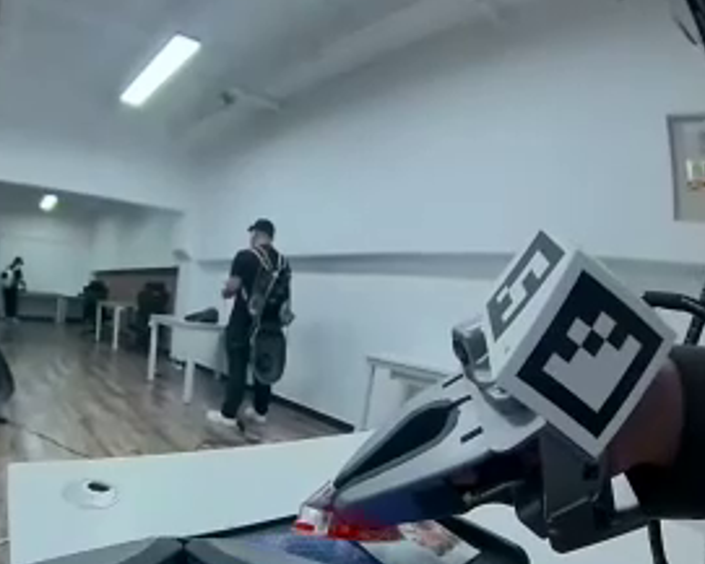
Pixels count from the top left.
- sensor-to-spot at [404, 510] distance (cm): 20
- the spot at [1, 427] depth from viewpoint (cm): 161
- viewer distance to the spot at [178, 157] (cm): 469
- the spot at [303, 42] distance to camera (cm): 338
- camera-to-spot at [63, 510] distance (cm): 27
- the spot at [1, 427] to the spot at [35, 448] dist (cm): 40
